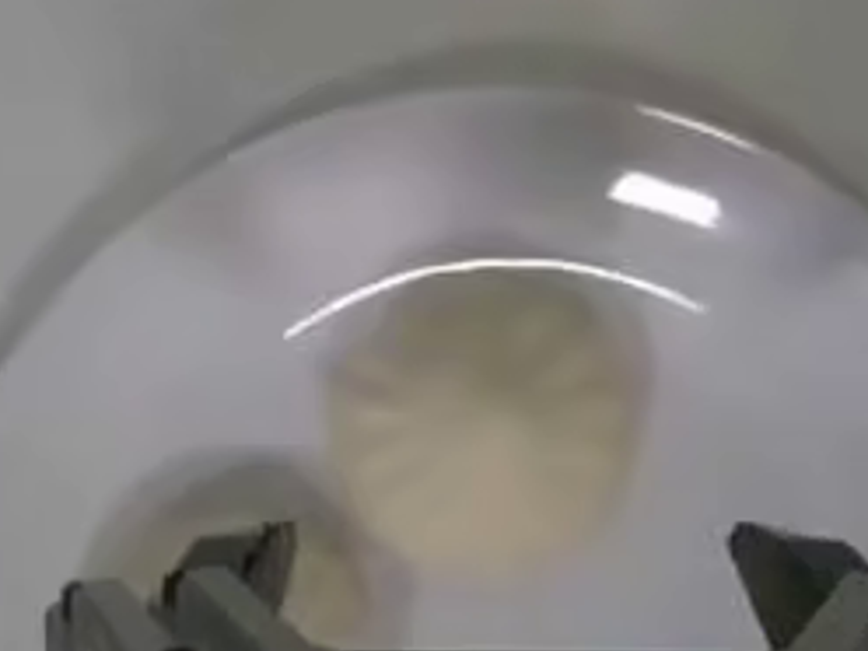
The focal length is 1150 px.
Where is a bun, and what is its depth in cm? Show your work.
Pixel: (474, 428)
Edge pixels: (327, 423), (642, 423)
Span in pixels = 642 - 327 = 315 px
Physical span: about 8.5 cm
Depth = focal length * physical span / span in pixels = 1150 * 8.5 / 315 = 31.0 cm
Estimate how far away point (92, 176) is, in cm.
31.0
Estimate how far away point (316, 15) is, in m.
0.322
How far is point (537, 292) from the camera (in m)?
0.310
